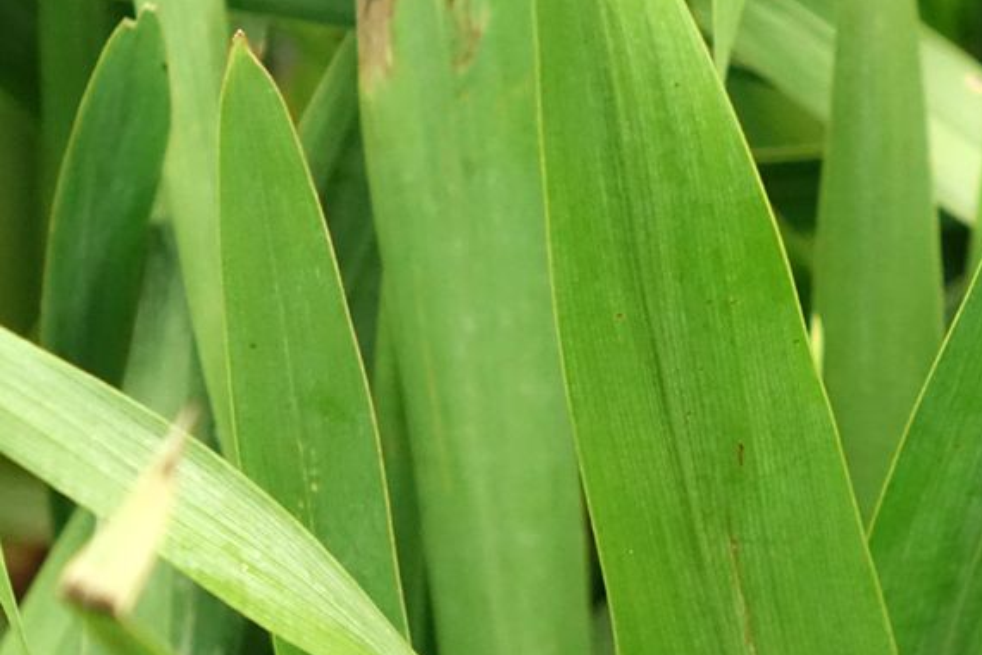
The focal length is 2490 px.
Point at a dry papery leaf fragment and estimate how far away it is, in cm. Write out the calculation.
Position in the image: (130, 535)
Edges: (90, 607), (195, 414)
Apparent size = √((195 − 90)² + (607 − 414)²) = 220 px
Real size ≈ 3.5 cm
Depth = focal length × real size ÷ apparent size = 2490 × 3.5 ÷ 220 = 39.6 cm
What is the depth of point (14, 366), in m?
0.530
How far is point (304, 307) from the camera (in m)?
0.587
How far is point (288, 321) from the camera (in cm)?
58.8
